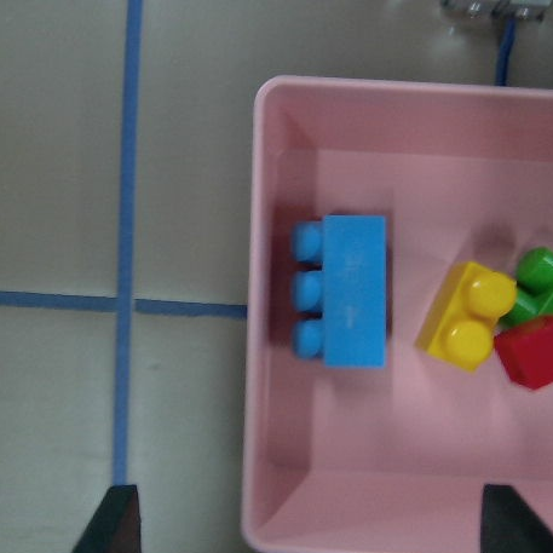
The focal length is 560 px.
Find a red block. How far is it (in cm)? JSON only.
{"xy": [540, 351], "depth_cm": 31.6}
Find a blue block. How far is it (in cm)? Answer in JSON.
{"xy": [346, 291], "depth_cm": 34.9}
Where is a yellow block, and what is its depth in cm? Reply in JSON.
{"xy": [476, 295], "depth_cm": 33.1}
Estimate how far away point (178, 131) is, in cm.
38.3
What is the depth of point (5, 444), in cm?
38.9
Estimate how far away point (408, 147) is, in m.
0.364
